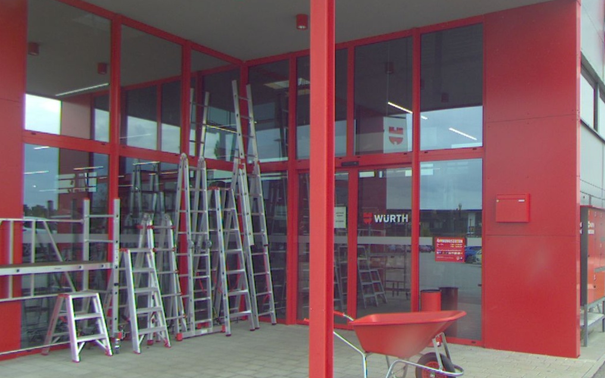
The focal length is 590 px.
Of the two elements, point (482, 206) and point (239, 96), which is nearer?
point (482, 206)

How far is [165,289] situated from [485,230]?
4.29 meters

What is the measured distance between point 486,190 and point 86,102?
841cm

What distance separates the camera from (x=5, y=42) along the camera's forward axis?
6.60 m

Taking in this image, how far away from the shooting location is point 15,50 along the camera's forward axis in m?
6.65

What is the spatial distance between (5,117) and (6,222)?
3.56ft

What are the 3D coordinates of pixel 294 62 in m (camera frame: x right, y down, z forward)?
(-0.05, -0.82, 4.02)

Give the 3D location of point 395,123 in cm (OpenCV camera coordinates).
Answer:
(882, -586, 5481)

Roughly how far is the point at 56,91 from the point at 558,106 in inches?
387

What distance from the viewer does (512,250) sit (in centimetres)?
684

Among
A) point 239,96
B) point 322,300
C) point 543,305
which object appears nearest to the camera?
point 322,300

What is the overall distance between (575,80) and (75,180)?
956 centimetres

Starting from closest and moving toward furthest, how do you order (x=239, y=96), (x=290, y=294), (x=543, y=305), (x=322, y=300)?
1. (x=322, y=300)
2. (x=543, y=305)
3. (x=290, y=294)
4. (x=239, y=96)

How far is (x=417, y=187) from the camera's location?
7.66 meters

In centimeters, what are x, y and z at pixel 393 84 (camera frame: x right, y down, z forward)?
(172, -187, 1101)

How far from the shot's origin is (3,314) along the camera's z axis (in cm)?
645

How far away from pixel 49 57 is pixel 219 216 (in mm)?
4097

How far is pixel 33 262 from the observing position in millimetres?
6158

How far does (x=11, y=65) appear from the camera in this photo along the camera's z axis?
21.7 ft

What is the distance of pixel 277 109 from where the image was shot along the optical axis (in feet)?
30.7

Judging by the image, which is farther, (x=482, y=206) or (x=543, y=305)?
(x=482, y=206)

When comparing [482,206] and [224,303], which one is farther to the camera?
[224,303]

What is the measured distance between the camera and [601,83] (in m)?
12.5
